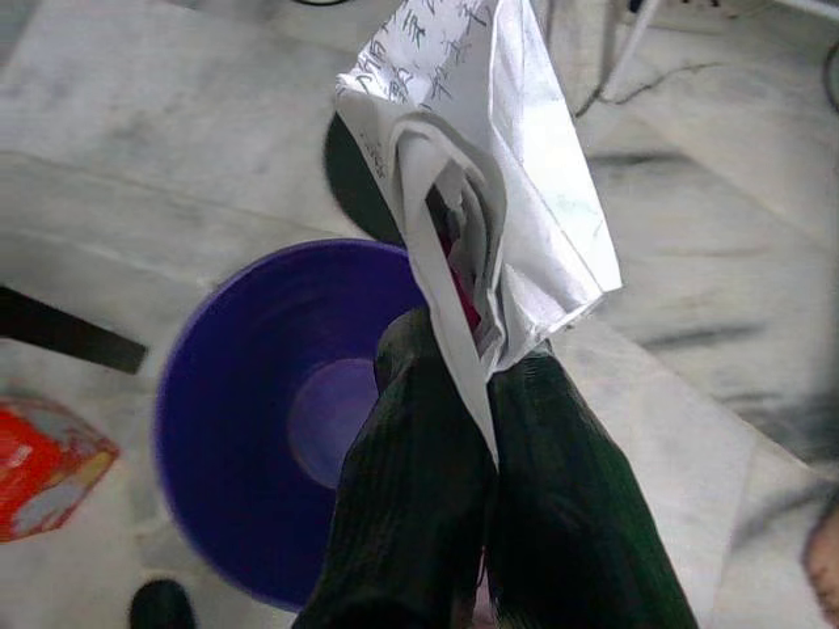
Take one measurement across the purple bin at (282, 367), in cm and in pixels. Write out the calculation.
True span: about 23.5 cm
Endpoints: (207, 560), (332, 240)
Span in the image = sqrt((332 - 207)^2 + (560 - 240)^2) = 344 px
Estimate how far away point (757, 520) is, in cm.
68.1
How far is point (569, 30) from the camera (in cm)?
81.6
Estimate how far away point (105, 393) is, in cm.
64.4
